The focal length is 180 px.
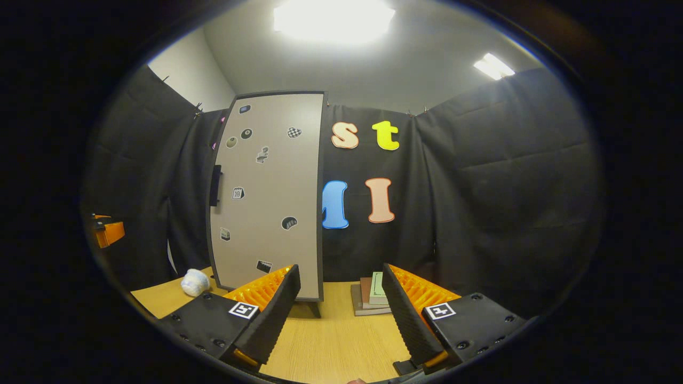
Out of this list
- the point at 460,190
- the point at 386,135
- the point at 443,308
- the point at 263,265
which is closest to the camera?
the point at 443,308

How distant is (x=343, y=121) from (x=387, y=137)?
0.328 metres

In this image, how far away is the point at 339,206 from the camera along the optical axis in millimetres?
967

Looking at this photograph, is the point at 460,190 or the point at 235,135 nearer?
the point at 235,135

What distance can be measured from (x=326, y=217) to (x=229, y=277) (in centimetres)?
62.2

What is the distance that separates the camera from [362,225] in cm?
100.1

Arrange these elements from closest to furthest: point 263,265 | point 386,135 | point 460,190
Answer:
point 263,265, point 460,190, point 386,135

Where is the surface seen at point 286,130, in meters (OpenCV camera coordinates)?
(-0.179, -0.234, 0.483)

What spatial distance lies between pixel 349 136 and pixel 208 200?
93.6cm

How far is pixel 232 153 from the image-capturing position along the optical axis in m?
0.456

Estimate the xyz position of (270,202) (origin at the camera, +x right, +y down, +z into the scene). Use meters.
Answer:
(-0.206, 0.020, 0.458)

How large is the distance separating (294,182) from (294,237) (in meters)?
0.177

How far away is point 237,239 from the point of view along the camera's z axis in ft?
1.425

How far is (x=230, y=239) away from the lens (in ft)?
1.411

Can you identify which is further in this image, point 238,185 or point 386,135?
point 386,135

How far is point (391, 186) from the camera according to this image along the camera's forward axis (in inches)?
40.44

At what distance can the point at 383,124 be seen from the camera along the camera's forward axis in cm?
110.0

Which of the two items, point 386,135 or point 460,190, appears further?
point 386,135

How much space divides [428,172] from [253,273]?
3.568 ft

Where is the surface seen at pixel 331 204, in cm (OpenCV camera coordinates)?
(-6.3, 5.0, 95.8)

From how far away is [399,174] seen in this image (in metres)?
1.037

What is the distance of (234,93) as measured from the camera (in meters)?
1.738

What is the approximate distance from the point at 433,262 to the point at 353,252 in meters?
0.516
